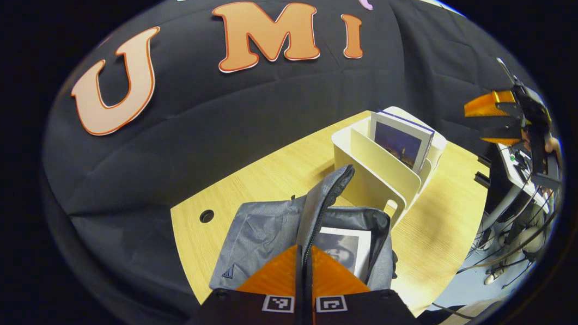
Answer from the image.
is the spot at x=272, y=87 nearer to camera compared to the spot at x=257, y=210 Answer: No.
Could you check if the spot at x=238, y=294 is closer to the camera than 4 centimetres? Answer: No.
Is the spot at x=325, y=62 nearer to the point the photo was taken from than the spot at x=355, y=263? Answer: No.
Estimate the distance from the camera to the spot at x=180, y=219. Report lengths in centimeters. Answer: About 52.7 centimetres.
